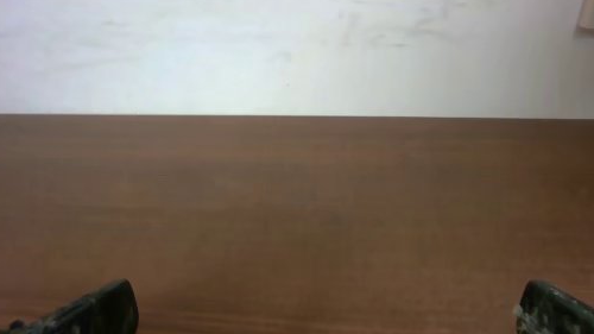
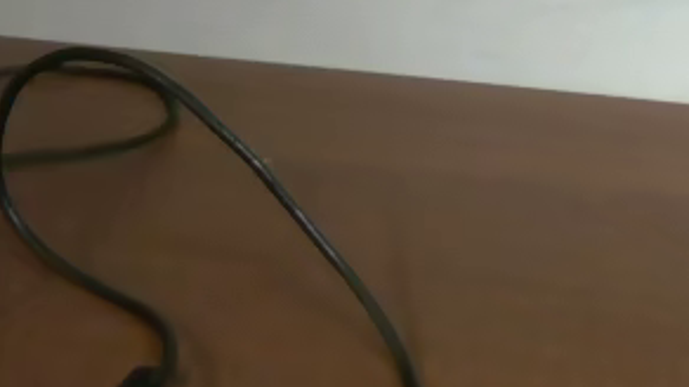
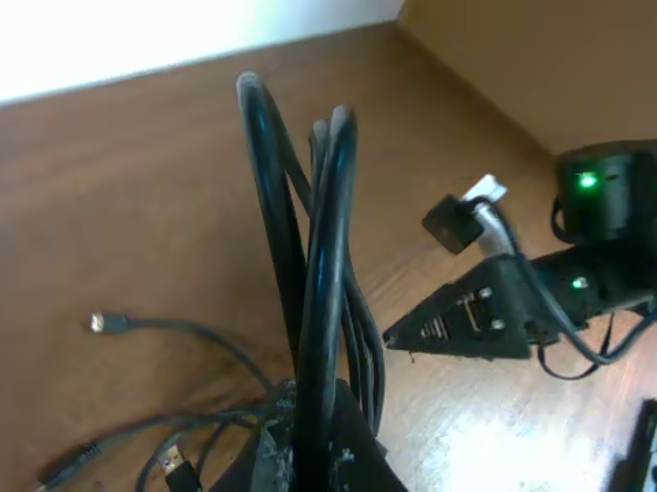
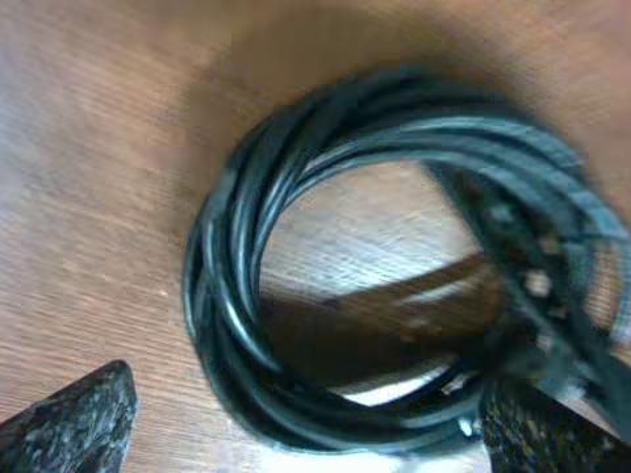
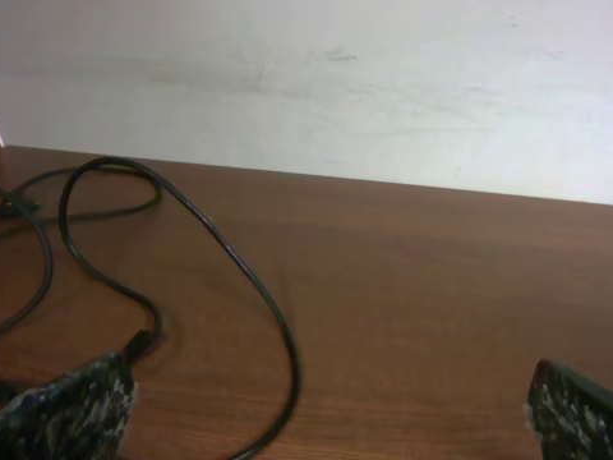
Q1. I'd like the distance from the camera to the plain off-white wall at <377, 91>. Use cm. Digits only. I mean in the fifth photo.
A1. 55.6

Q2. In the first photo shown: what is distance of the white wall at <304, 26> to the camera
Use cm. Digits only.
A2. 56.1

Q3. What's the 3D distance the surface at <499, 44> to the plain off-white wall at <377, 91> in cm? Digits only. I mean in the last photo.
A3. 16.4

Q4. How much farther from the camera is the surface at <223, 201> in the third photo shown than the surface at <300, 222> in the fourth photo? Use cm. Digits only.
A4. 36.5

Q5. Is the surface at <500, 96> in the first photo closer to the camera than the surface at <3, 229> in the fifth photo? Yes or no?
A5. no

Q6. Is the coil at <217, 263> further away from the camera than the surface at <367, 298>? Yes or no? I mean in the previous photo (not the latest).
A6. no

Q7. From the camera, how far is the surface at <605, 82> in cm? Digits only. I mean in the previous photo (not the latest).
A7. 13.2

